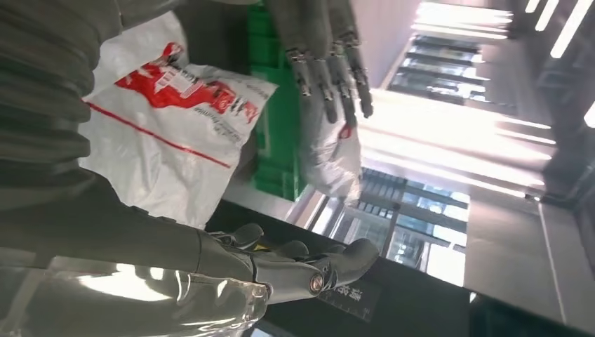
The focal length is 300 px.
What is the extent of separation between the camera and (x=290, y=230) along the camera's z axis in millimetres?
382
